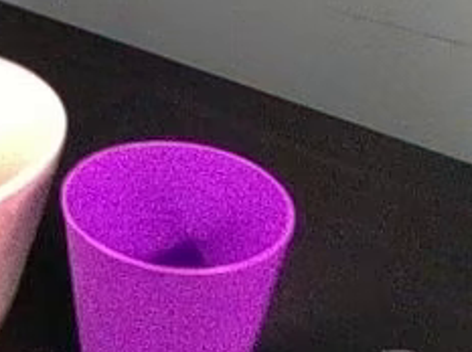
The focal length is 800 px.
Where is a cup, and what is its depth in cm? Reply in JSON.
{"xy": [179, 227], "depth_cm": 25.7}
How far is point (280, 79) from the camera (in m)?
0.823
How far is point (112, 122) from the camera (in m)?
0.434
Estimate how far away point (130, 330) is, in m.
0.207
